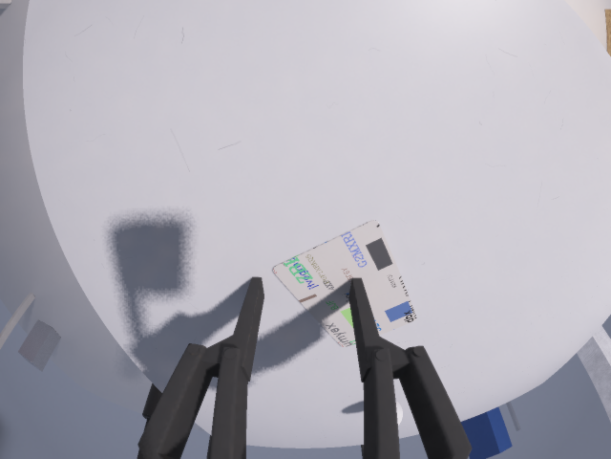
(1) Has the card at column 334, row 273 got more than 3 inches of space between it and the camera?
Solution: Yes.
(2) Has point column 83, row 198 got more than 2 inches of space between it and the camera?
Solution: Yes.
(3) Has point column 92, row 347 got more than 30 inches of space between it and the camera?
Solution: Yes.
